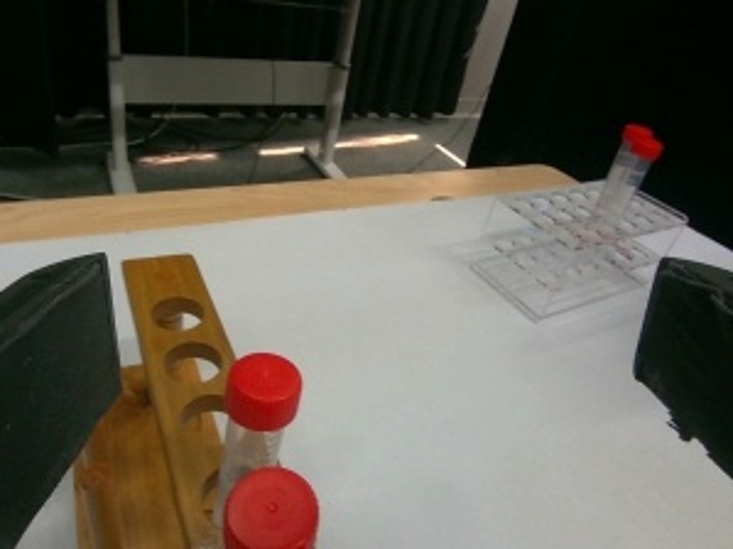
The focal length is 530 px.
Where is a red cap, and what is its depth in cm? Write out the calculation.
Location: (273, 506)
Edges: (226, 508), (317, 508)
Apparent size = 317 - 226 = 91 px
Real size: about 2.0 cm
Depth = focal length * real size / apparent size = 530 * 2.0 / 91 = 11.6 cm
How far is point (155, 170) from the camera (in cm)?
183.9
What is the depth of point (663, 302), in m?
0.084
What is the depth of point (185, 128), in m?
2.158
